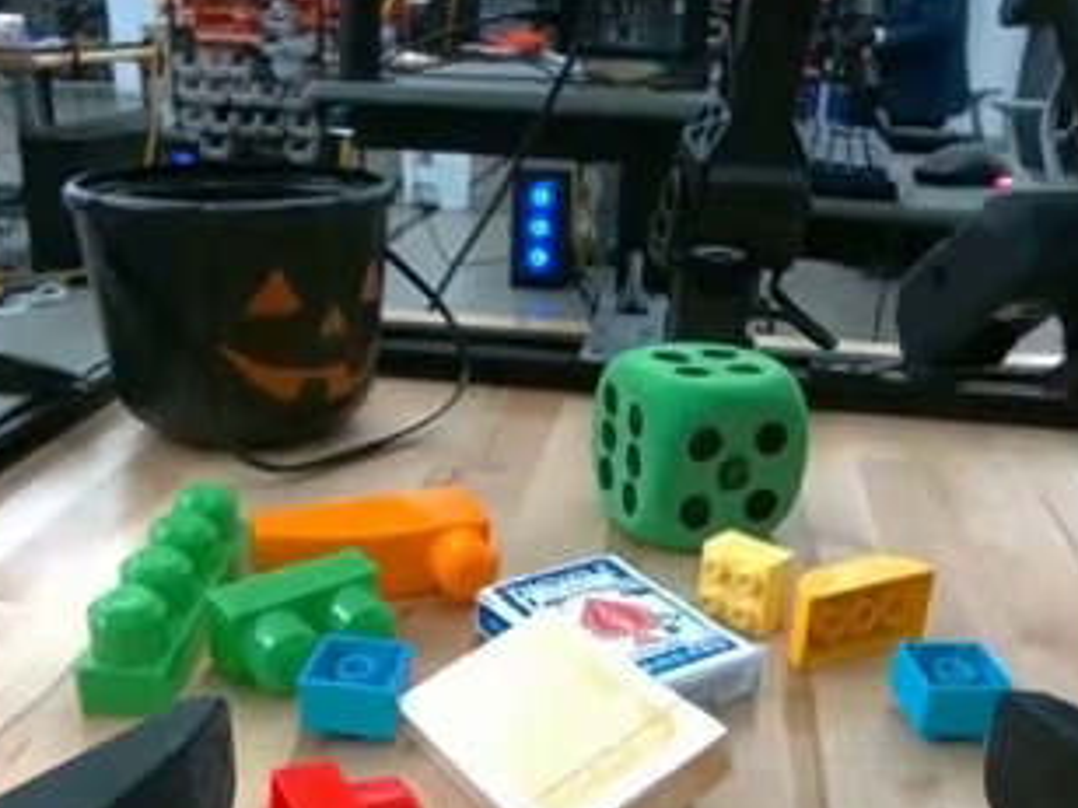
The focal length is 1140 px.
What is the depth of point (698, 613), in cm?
44.0
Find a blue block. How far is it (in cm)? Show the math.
Location: (355, 673)
Edge pixels: (347, 737), (360, 636)
Apparent size = √((360 - 347)² + (737 - 636)²) = 102 px
True size ≈ 3.6 cm
Distance = focal length × true size / apparent size = 1140 × 3.6 / 102 = 40.2 cm
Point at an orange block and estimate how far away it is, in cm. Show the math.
Location: (418, 529)
Edge pixels: (253, 543), (488, 543)
Apparent size = 488 - 253 = 235 px
True size ≈ 9.7 cm
Distance = focal length × true size / apparent size = 1140 × 9.7 / 235 = 47.1 cm
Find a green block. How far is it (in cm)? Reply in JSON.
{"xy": [698, 404], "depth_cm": 49.6}
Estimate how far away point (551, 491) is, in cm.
59.9
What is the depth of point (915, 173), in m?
1.256
